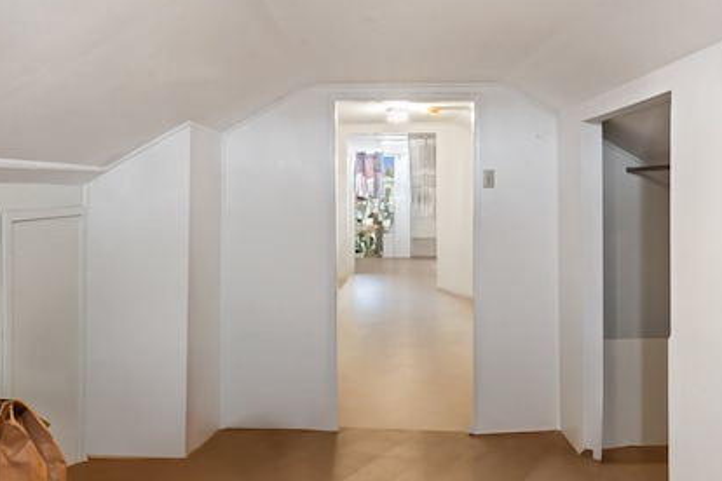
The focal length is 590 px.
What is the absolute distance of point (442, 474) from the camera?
123 inches

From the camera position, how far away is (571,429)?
3547mm

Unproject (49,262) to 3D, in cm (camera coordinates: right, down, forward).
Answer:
(-152, 10, 294)

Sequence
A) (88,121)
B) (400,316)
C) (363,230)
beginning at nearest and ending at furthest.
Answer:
(88,121), (400,316), (363,230)

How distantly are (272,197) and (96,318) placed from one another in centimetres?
122

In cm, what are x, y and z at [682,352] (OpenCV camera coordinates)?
(123, 43, 227)

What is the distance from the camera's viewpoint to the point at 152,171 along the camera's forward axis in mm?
3257

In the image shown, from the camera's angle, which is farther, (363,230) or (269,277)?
(363,230)

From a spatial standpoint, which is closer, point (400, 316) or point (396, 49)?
point (396, 49)

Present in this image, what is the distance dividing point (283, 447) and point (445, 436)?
0.97m

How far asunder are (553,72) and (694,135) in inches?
40.2

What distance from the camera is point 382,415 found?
3.96 meters

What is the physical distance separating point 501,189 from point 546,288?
687 mm

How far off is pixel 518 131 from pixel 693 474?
2.16 m

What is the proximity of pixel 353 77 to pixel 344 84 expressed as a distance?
23 centimetres

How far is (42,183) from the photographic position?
2.85m

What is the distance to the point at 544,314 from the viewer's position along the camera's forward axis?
12.3ft

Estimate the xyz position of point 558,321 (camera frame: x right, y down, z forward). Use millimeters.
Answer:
(1241, 504, 3726)

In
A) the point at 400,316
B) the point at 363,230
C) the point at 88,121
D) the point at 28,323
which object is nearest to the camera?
the point at 88,121

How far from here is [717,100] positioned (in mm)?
1945

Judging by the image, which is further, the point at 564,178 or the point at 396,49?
the point at 564,178

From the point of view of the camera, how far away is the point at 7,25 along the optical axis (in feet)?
4.66

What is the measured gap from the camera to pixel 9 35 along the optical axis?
1466mm
